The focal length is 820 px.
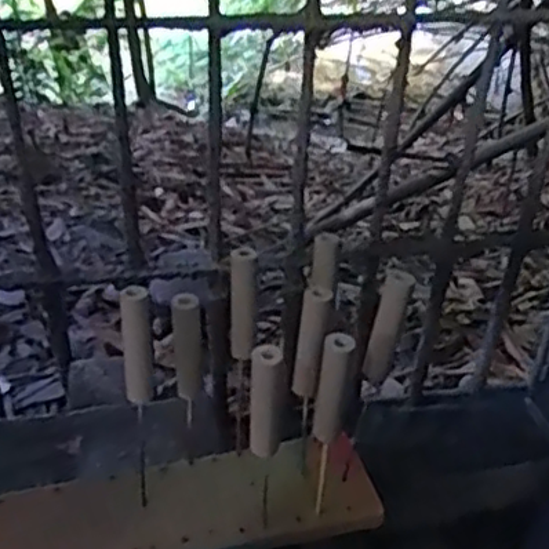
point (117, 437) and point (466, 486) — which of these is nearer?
point (117, 437)

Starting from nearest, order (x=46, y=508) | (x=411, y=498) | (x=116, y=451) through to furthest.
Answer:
(x=46, y=508) → (x=116, y=451) → (x=411, y=498)

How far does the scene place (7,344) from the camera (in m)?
2.31

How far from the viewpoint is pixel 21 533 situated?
0.58m

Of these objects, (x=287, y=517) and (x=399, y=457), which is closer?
(x=287, y=517)

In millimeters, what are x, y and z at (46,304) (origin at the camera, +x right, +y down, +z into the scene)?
(-678, 89, 2472)

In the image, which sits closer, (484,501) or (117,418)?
(117,418)

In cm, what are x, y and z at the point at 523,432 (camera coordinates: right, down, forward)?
(42.4, 26.9, 137.1)

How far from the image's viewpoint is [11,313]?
2.51m

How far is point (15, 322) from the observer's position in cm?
249.2

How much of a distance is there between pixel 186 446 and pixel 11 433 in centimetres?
14.9

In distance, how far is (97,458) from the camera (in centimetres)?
69.2

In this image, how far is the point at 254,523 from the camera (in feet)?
1.96

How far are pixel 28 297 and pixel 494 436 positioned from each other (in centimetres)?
157.5

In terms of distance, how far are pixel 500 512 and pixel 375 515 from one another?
0.22 m

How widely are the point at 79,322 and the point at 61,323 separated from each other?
0.255 feet

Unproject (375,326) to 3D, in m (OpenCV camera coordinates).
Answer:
(0.070, 0.036, 0.559)

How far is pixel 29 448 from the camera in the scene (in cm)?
70.0

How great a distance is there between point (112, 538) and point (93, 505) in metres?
0.04

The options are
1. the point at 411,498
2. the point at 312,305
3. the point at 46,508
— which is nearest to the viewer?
the point at 312,305

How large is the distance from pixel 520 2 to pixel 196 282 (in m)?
0.56

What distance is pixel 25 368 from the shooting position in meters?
2.24

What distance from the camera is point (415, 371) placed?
1.37 m
